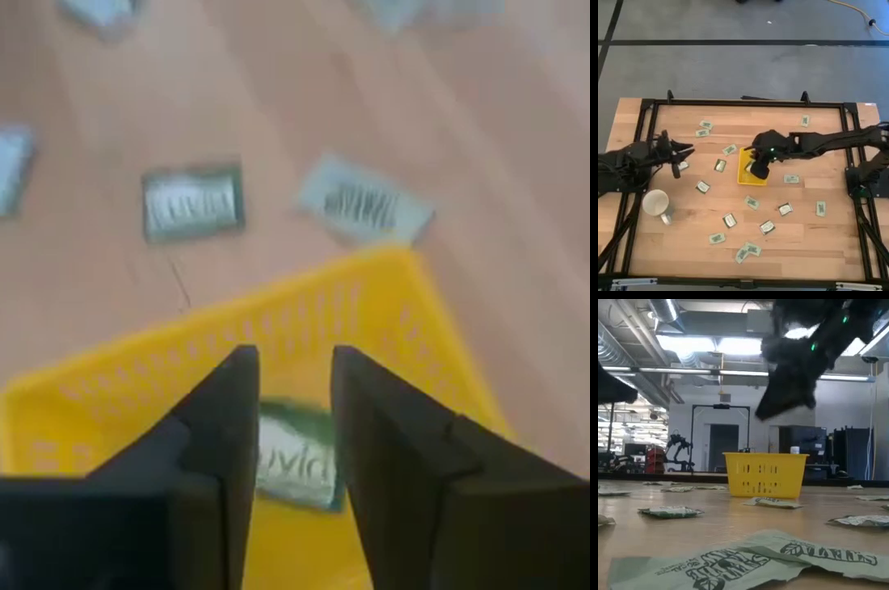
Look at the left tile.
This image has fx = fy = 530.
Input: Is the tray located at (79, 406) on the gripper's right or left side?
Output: left
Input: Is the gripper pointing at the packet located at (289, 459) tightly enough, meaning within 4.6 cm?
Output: no
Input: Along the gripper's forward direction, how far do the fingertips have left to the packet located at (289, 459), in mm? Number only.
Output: 70
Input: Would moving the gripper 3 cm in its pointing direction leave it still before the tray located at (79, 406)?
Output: yes
